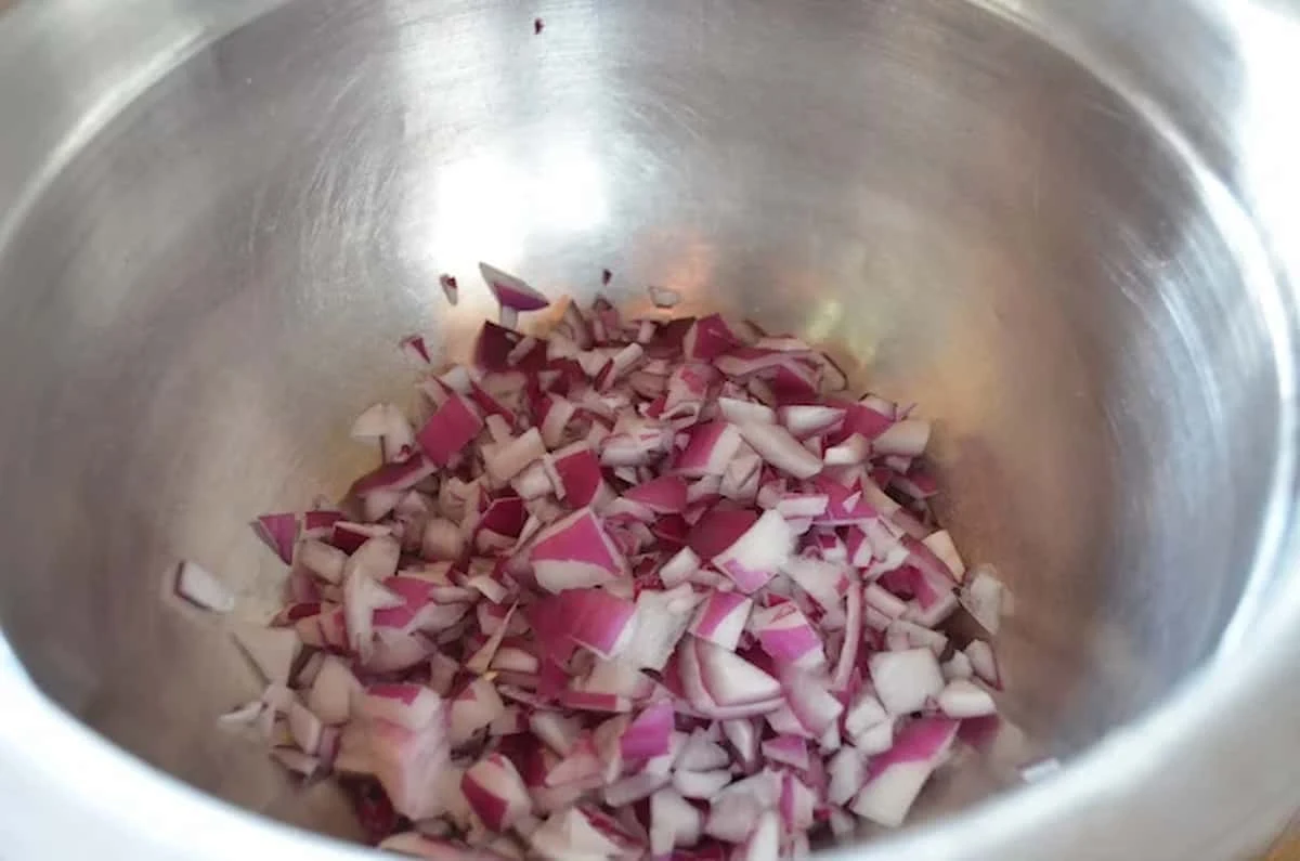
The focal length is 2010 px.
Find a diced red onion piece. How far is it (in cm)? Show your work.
Pixel: (904, 770)
Edge pixels: (867, 818), (943, 719)
Size in pixels = sqrt((943 - 867)^2 + (818 - 719)^2) = 125 px
Real size ≈ 1.8 cm
Depth = focal length * real size / size in pixels = 2010 * 1.8 / 125 = 28.9 cm
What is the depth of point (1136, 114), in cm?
29.7
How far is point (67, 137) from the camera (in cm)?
28.7
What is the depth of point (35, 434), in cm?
27.9
